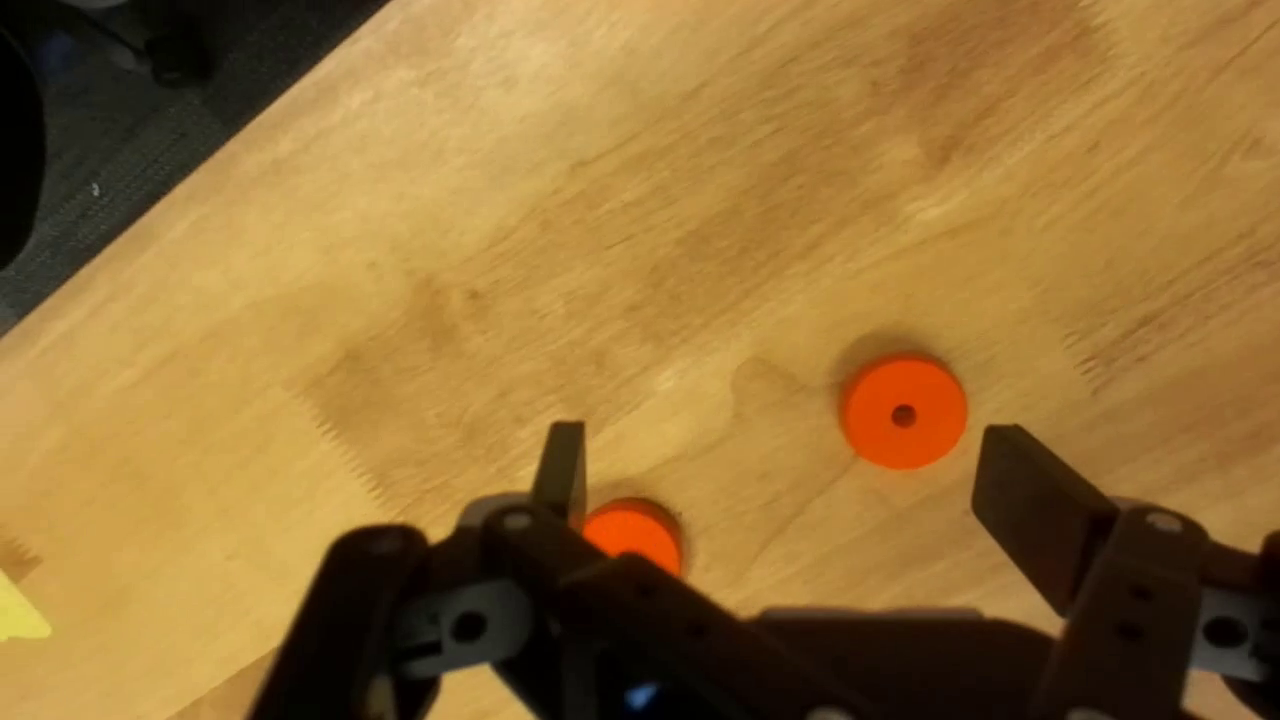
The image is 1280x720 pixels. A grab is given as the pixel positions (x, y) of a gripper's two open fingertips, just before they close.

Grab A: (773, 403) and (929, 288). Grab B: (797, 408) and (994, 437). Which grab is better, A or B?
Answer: B

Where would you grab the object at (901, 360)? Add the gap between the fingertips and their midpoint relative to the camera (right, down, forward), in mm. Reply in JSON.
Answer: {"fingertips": [[823, 461], [977, 347]], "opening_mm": 59, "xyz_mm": [81, 14, 233]}

